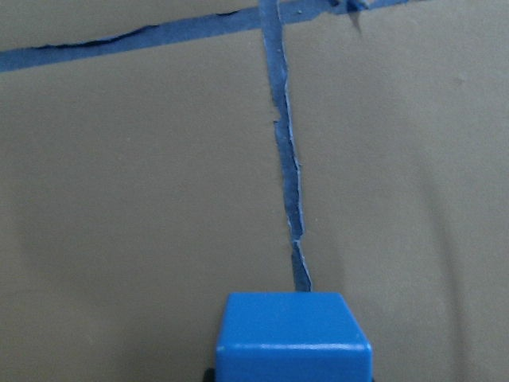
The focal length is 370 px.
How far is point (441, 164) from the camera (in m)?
0.168
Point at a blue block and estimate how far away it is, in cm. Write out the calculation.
Position in the image: (278, 337)
Edge pixels: (219, 337), (365, 337)
Span in the image = 365 - 219 = 146 px
Real span ≈ 4.6 cm
Depth = focal length × real span / span in the image = 370 × 4.6 / 146 = 11.7 cm
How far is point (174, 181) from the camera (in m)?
0.178
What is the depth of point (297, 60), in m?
0.170
